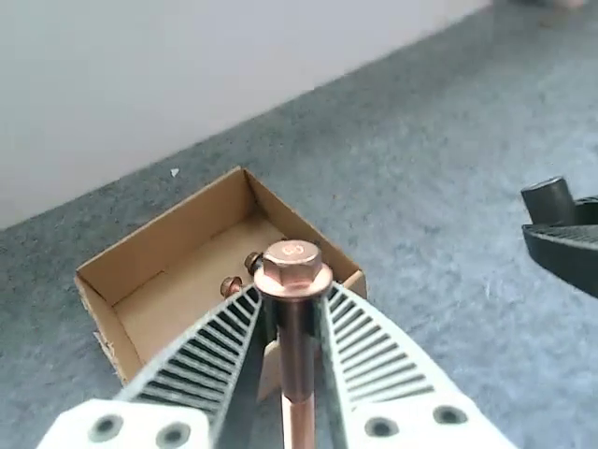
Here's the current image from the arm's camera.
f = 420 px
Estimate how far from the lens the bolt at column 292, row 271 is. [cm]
Looks like 11.1 centimetres.

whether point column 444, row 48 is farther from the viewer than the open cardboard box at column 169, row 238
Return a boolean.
true

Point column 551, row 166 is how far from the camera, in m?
It's roughly 0.360 metres from the lens.

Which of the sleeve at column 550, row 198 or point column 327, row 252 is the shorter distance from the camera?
Should be the sleeve at column 550, row 198.

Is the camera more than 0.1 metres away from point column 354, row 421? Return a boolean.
false

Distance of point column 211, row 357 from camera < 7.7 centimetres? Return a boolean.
false

